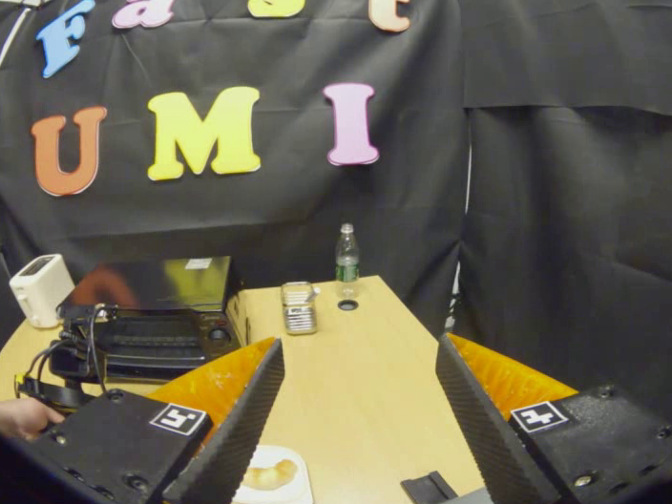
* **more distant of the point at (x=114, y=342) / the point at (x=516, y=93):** the point at (x=516, y=93)
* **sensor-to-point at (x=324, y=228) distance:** 100.3 cm
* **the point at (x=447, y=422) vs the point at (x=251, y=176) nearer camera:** the point at (x=447, y=422)
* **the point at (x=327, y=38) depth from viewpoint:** 80.7 cm
